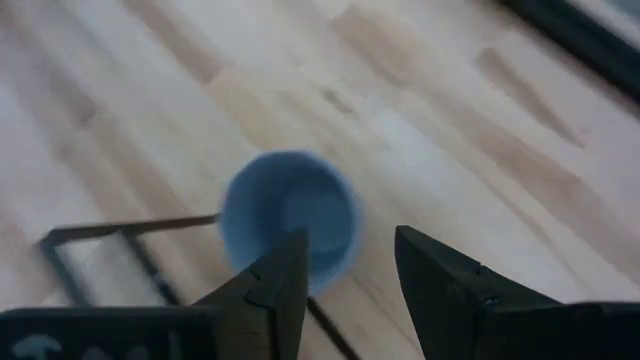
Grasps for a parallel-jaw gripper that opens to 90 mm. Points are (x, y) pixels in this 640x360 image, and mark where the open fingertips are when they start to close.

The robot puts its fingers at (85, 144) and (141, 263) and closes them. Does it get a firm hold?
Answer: No

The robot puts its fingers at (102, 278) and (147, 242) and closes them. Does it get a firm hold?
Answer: Yes

